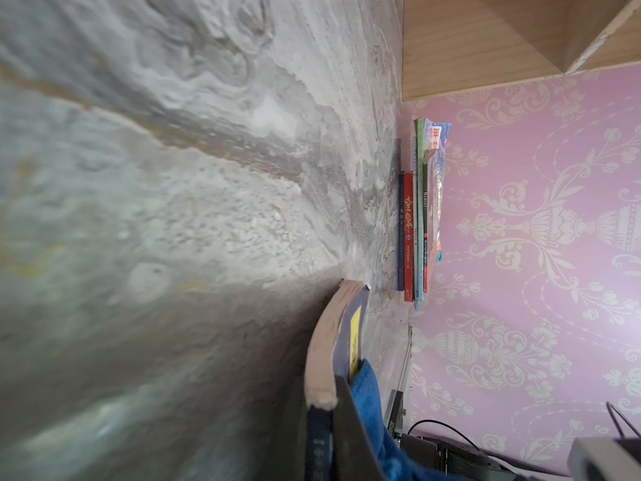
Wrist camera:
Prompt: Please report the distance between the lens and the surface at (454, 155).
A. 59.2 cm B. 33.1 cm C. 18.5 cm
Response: A.

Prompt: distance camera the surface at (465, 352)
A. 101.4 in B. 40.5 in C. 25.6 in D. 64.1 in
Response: C.

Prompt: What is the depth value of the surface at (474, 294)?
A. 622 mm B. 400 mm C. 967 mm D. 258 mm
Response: A.

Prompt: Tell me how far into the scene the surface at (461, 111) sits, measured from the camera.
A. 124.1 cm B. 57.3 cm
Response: B.

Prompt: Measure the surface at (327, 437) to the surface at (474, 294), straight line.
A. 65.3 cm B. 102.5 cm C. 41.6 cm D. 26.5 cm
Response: A.

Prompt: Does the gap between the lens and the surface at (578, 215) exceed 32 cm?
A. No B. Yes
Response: B.

